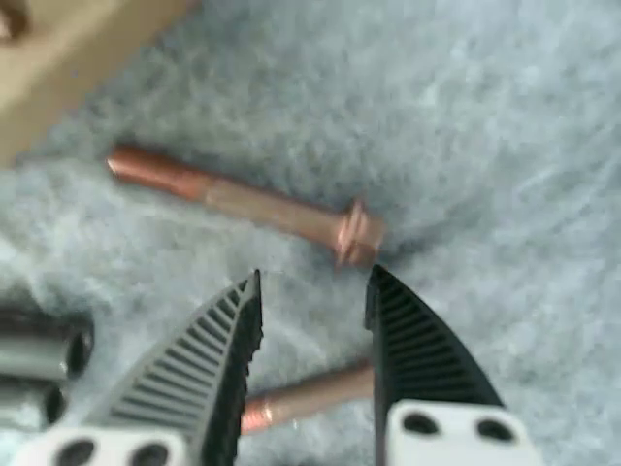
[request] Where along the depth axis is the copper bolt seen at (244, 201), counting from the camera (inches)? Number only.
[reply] 5.1
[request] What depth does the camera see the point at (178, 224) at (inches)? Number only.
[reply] 5.4
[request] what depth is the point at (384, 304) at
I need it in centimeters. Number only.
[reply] 11.3
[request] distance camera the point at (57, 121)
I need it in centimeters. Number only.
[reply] 13.4
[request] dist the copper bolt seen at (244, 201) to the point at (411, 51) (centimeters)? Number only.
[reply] 6.3
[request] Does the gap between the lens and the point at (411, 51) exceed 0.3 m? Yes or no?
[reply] no
